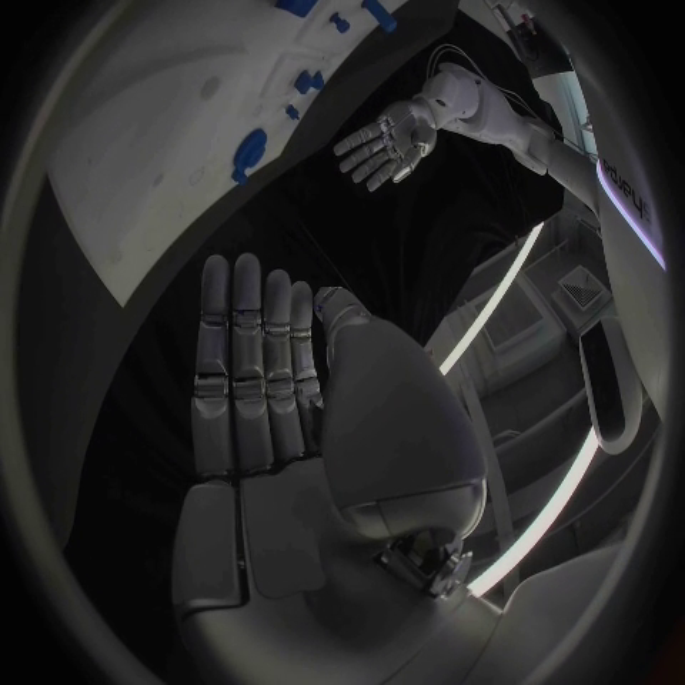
Q1. How far does the camera sit from pixel (x=226, y=147) (cm)?
A1. Roughly 16.5 cm.

Q2. Checking: how far is pixel (x=189, y=199) from pixel (x=229, y=159) (cm)?
A2. Roughly 7.0 cm.

Q3. In this image, which is closer: pixel (x=189, y=199) or pixel (x=206, y=153)?
A3. Pixel (x=206, y=153).

Q4. delta depth pixel (x=494, y=363) vs pixel (x=229, y=159) (cm)?
A4. Roughly 164.0 cm.

Q5. Report the depth value at pixel (x=184, y=239). Report lengths in cm.
A5. Roughly 23.5 cm.

